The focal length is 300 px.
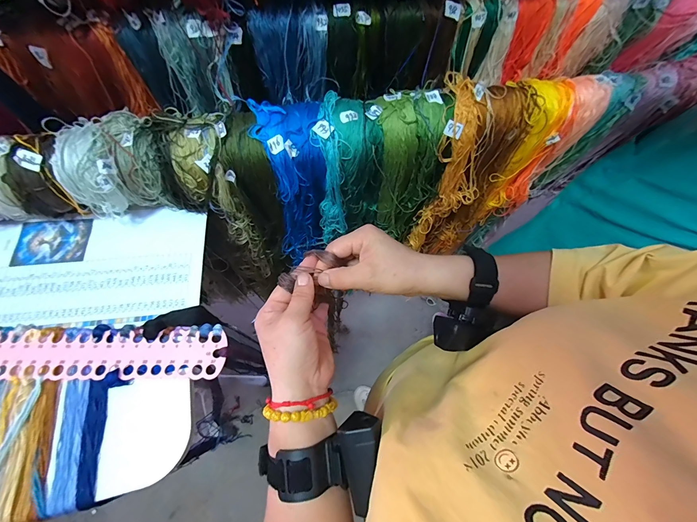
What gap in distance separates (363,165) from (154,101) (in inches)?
13.78

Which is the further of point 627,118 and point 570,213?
point 570,213

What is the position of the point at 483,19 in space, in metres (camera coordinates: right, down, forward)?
(0.215, -0.384, 0.476)

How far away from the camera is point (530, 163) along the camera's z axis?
1.678 feet

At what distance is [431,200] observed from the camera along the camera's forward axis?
53.9cm

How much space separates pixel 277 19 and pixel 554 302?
50.6 centimetres

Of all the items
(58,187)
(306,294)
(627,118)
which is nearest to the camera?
(306,294)

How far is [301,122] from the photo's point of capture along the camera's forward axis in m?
0.39

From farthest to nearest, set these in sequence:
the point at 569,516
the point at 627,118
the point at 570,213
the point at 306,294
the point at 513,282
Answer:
the point at 570,213, the point at 627,118, the point at 513,282, the point at 306,294, the point at 569,516

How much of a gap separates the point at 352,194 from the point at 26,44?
1.557ft

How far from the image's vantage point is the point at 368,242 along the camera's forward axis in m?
0.29

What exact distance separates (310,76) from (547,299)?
48.1cm

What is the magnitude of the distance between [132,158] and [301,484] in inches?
16.14

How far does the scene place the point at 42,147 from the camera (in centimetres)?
36.6

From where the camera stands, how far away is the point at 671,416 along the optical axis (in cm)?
14.7

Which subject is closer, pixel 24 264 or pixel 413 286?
pixel 413 286

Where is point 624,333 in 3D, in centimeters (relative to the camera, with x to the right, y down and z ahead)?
(18.0, 4.7, 19.5)

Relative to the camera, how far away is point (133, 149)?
37.9 cm

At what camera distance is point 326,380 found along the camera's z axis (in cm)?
27.2

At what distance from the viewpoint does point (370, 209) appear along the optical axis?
0.55 metres

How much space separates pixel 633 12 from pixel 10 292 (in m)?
1.07

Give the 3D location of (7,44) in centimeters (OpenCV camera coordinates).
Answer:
(-44.3, -28.2, 38.9)
